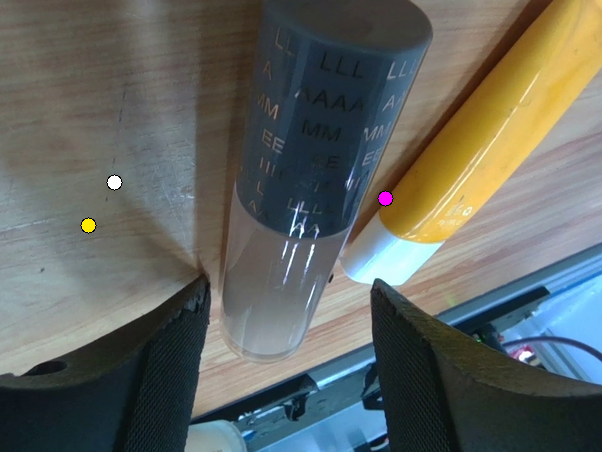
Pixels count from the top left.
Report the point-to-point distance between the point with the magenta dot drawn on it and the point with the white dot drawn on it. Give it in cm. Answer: That's roughly 9.6 cm.
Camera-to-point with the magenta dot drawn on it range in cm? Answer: I'd estimate 15.9 cm.
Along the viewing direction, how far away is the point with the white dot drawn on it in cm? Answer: I'd estimate 9.9 cm.
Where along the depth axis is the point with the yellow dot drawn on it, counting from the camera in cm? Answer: Close to 10.5 cm.
